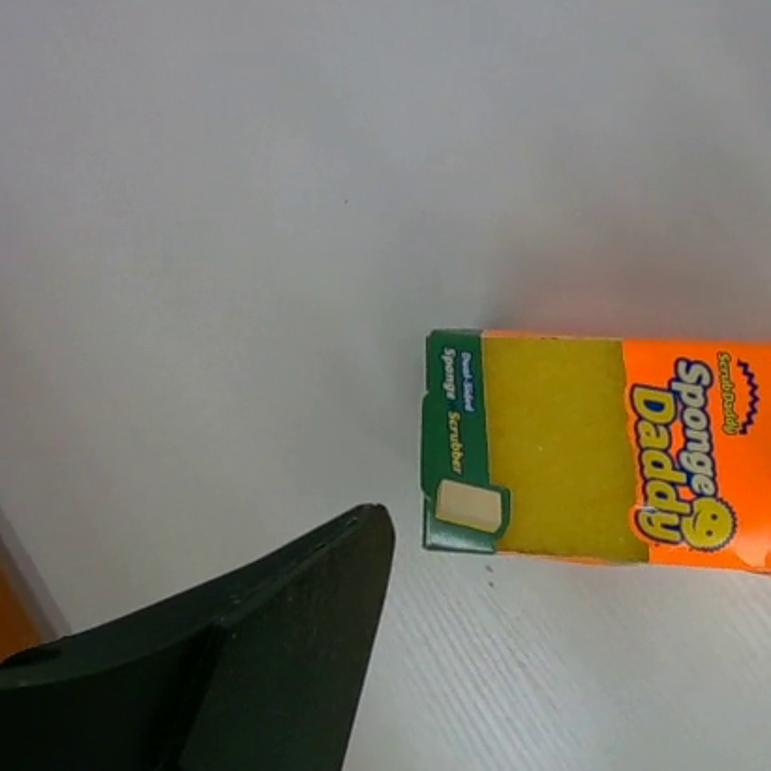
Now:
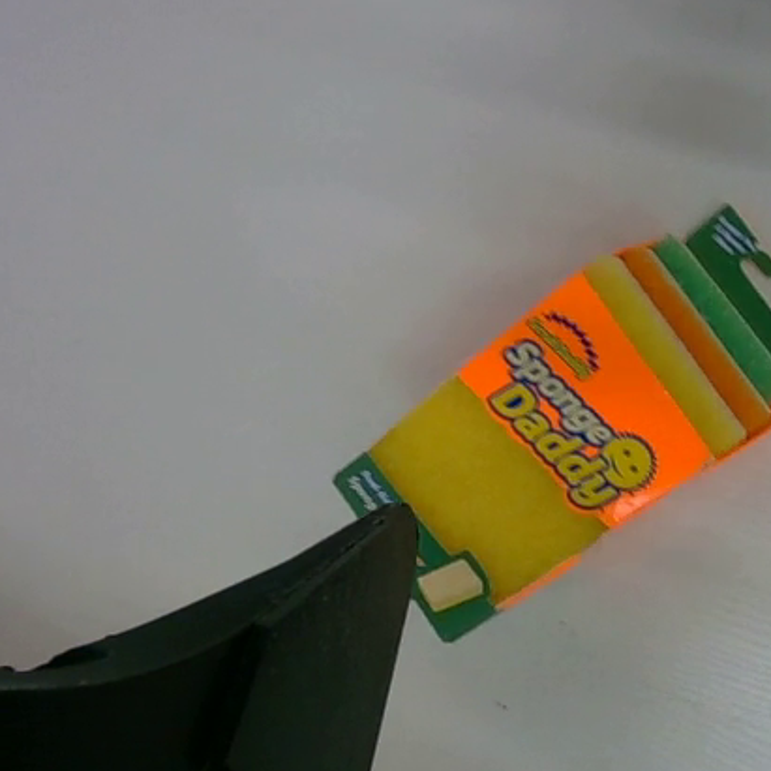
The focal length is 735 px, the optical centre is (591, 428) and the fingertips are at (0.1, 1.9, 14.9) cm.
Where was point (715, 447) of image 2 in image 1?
out of view
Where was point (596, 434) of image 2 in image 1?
[700, 484]
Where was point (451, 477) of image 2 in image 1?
[542, 418]
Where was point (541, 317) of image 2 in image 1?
[733, 358]
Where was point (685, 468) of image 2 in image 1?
[748, 562]
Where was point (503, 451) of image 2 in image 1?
[609, 435]
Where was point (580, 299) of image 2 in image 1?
out of view
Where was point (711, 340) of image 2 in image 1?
out of view
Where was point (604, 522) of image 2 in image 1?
[650, 555]
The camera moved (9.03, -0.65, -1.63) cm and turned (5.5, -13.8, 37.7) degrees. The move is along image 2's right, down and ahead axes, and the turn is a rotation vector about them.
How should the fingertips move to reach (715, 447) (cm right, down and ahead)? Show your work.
In image 1: out of view, so can't triangulate
Depth ≈ 21.6 cm
Right of the camera = (x - centre x) · depth / focal length = (715 - 591) · 21.6 / 735 = 3.6 cm
Down from the camera = (y - centre y) · depth / focal length = (447 - 428) · 21.6 / 735 = 0.6 cm
From the fingertips = (right, down, depth) - fingertips = (3.6, 0.6, 21.6) - (0.1, 1.9, 14.9) = (3.5, -1.3, 6.7) cm
Between the fingers? no
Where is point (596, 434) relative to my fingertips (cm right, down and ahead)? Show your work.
In image 1: (700, 484)
Lens distortion: small
Without the rotation = (700, 484) rotated by (-5.5, 13.8, -37.7) degrees = (916, 413)
Parallax in x = 916 - 596 = 320 px
Pixels from centre = 916 - 591 = 325 px
Depth = (focal length · move right - pixels from centre · move ahead) / parallax = (735 · 9.03 - 325 · (-1.63)) / 320 = (6637.05 - (-529.75)) / 320 = 7166.8 / 320 = 22.4 cm
Right of the camera = (x - centre x) · depth / focal length = (596 - 591) · 22.4 / 735 = 0.2 cm
Down from the camera = (y - centre y) · depth / focal length = (434 - 428) · 22.4 / 735 = 0.2 cm
From the fingertips = (right, down, depth) - fingertips = (0.2, 0.2, 22.4) - (0.1, 1.9, 14.9) = (0.1, -1.7, 7.5) cm
Between the fingers? no
